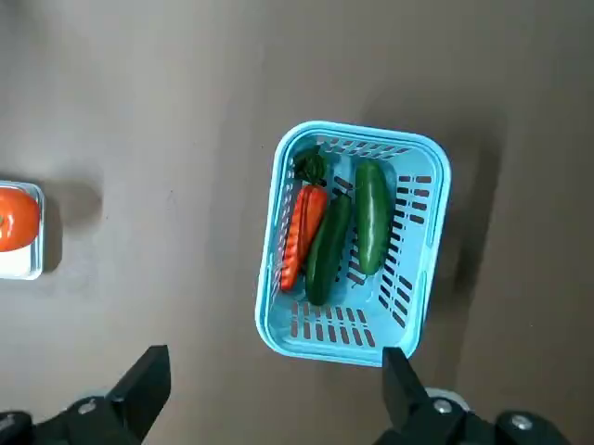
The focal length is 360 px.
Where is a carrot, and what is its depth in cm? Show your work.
Location: (310, 206)
Opposite edges: (287, 290), (316, 185)
Span in the image = √((316 - 287)² + (290 - 185)²) = 109 px
True span ≈ 16.6 cm
Distance = focal length · true span / span in the image = 360 · 16.6 / 109 = 54.8 cm
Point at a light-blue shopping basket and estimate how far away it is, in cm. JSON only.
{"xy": [369, 314], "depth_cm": 53.7}
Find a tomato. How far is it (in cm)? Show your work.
Location: (19, 209)
Opposite edges: (19, 190), (19, 247)
Span in the image = 247 - 190 = 57 px
True span ≈ 7.7 cm
Distance = focal length · true span / span in the image = 360 · 7.7 / 57 = 48.6 cm
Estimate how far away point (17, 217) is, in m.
0.47
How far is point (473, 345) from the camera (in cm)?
59.3
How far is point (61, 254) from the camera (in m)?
0.56
